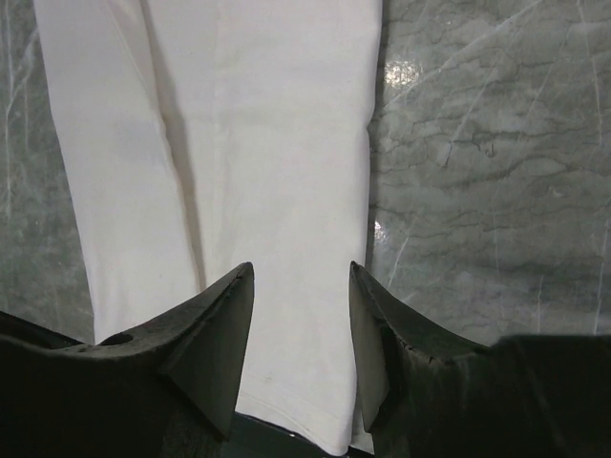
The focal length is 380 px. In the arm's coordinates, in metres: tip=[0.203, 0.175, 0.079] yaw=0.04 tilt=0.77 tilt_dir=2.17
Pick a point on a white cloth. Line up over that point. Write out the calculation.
White cloth: at (255, 176)
Going straight down, the gripper lands at: (361, 234)
Offset right in the picture: about -0.068 m
Offset up in the picture: about 0.029 m
Picture right, in the arm's axes = (cos(yaw), sin(yaw)) = (cos(0.04), sin(0.04)) = (0.999, 0.040)
Picture up, in the arm's axes = (-sin(yaw), cos(yaw)) = (-0.040, 0.999)
Move = offset right * picture right + offset up * picture up = -0.068 * (0.999, 0.040) + 0.029 * (-0.040, 0.999) = (-0.069, 0.026) m
New position = tip + move = (0.203, 0.175) + (-0.069, 0.026) = (0.134, 0.201) m
Length of the move = sqrt((-0.069)^2 + 0.026^2) = 0.074 m
Lined up to begin with (within 0.02 m)? 0.074 >= 0.02, so no
